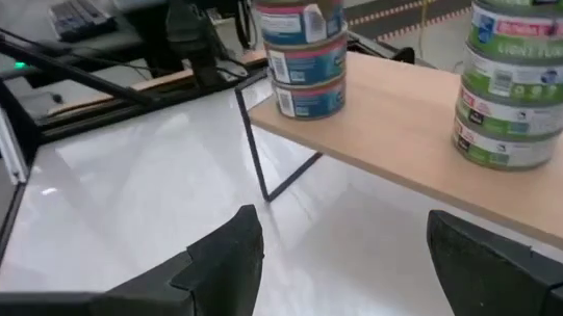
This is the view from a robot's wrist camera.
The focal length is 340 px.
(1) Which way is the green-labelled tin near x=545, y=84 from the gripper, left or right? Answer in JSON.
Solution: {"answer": "right"}
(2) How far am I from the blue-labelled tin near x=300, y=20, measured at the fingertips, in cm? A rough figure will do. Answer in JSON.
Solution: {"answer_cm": 24}
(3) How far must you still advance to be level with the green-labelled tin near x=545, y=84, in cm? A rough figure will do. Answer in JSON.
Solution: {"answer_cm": 13}
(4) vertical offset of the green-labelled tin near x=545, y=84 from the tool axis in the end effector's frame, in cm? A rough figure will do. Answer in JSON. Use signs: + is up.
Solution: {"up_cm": 3}
